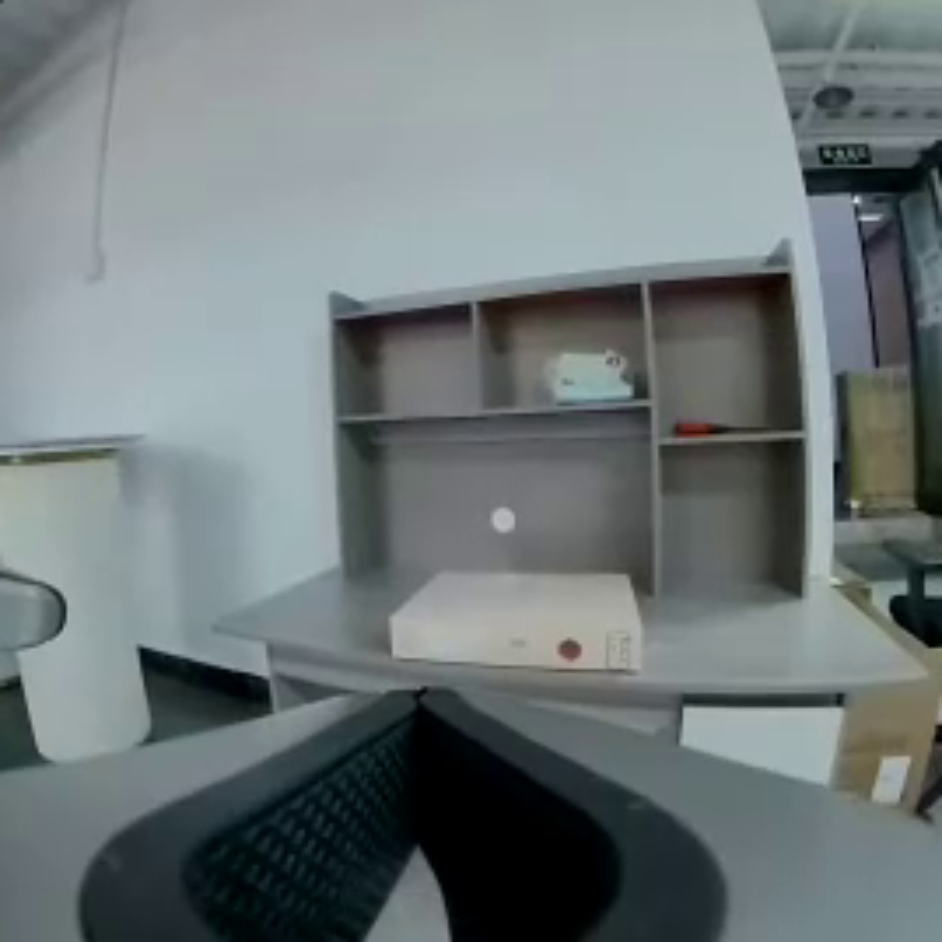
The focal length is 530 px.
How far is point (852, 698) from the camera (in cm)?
49.9
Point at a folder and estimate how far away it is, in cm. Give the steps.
Location: (516, 621)
Endpoints: (390, 616), (642, 625)
Apparent size = √((642 − 390)² + (625 − 616)²) = 252 px
Physical size ≈ 32.3 cm
Depth = focal length × physical size / apparent size = 530 × 32.3 / 252 = 67.9 cm
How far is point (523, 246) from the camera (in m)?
1.047
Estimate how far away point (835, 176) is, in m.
2.475
